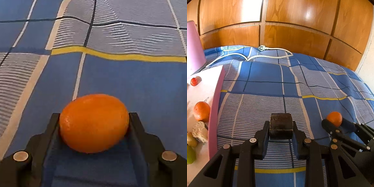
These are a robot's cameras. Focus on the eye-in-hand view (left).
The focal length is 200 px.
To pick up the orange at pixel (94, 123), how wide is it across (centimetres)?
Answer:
3.8 centimetres
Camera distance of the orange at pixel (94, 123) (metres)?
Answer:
0.097 metres
